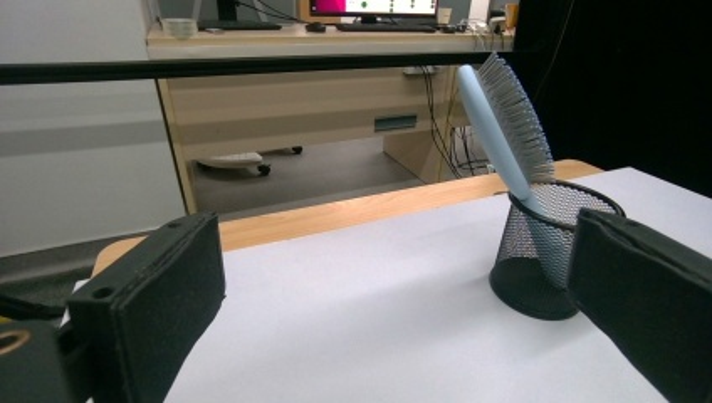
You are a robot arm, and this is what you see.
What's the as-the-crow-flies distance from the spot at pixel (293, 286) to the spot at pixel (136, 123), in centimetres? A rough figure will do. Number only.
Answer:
113
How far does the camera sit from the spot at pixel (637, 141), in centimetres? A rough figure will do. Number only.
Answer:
125
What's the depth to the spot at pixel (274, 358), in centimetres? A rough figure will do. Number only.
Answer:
27
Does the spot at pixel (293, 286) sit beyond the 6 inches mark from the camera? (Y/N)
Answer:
Y.
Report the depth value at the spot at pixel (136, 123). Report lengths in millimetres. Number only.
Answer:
1193
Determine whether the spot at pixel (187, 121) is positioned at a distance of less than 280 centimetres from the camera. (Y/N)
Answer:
Y.
